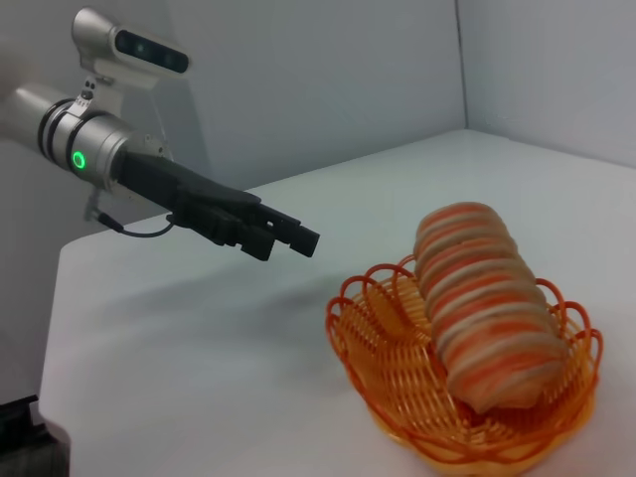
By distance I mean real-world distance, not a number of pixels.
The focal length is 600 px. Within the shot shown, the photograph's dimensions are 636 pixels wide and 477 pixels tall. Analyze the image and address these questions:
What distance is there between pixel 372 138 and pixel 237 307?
18.37 inches

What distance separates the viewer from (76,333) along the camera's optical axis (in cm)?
52.2

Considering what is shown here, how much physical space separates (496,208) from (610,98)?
0.578 ft

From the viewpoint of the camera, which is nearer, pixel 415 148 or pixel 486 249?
pixel 486 249

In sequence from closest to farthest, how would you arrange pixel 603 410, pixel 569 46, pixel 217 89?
1. pixel 603 410
2. pixel 569 46
3. pixel 217 89

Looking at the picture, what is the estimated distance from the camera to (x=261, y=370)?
1.341ft

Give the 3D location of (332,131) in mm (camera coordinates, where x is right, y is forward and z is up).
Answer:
(11, 878, 158)

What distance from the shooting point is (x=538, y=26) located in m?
0.702

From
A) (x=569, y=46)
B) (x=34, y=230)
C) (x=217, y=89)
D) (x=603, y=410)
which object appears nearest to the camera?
(x=603, y=410)

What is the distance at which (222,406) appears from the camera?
37.9cm

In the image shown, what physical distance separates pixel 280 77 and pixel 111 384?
0.522m

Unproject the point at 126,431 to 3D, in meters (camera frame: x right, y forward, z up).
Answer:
(-0.122, 0.375, -0.119)

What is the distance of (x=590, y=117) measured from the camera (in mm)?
664

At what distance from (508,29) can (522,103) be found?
0.306ft

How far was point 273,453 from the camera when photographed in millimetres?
330

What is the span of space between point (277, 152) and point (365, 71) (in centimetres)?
16.9

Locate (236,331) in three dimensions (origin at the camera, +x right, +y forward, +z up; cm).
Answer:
(-6.9, 46.7, -7.1)

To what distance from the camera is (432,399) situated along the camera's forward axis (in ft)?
1.083

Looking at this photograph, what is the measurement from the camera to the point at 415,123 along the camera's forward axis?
2.957ft

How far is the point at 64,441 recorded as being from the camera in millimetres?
384

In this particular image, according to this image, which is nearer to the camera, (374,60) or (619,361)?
(619,361)

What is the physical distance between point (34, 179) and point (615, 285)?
3.073 ft
